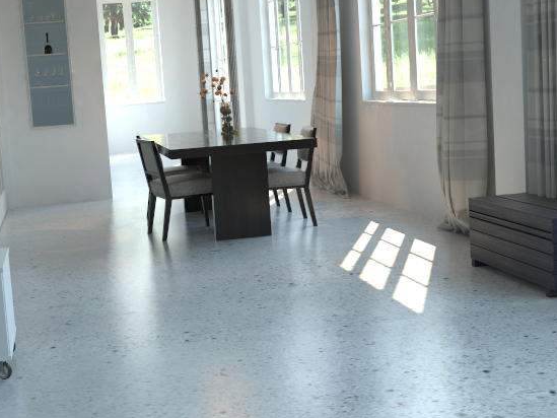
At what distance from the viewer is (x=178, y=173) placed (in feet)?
25.3

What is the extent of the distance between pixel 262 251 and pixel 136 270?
3.04ft

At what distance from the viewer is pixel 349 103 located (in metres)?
8.90

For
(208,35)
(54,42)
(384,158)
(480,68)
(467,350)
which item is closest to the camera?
(467,350)

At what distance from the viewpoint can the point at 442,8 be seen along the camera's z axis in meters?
6.22

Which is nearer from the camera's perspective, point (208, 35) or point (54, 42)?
point (54, 42)

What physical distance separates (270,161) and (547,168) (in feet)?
10.7

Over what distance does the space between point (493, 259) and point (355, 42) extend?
3.87m

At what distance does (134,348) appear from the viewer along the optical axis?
162 inches

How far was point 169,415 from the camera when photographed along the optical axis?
328 cm

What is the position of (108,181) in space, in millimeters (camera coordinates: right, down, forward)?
(-1867, -305, 9748)

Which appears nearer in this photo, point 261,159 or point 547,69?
point 547,69

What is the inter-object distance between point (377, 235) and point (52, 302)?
255 centimetres

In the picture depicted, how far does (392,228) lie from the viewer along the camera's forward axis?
6.89 m

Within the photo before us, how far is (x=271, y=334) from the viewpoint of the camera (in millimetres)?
4241

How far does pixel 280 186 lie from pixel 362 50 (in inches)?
80.0

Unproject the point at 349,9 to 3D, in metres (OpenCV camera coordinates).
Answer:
(0.68, -1.91, 8.62)

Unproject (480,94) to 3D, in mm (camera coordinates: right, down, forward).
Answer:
(1327, -755, 6025)

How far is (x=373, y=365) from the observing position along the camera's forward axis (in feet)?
12.2

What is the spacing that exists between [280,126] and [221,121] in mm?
556

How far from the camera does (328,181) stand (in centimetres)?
918

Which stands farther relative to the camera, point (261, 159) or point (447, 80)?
point (261, 159)

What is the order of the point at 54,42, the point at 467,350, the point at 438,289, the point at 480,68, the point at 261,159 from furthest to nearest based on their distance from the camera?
the point at 54,42 > the point at 261,159 > the point at 480,68 > the point at 438,289 > the point at 467,350
